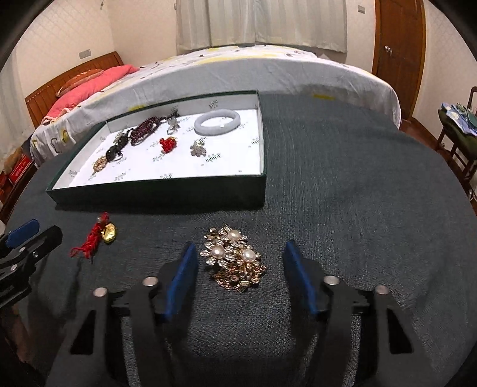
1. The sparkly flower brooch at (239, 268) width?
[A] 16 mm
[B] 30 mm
[B]
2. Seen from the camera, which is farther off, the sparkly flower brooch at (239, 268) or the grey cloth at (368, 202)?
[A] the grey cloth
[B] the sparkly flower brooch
[A]
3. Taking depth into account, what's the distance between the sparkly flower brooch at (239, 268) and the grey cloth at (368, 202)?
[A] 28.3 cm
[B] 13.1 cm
[B]
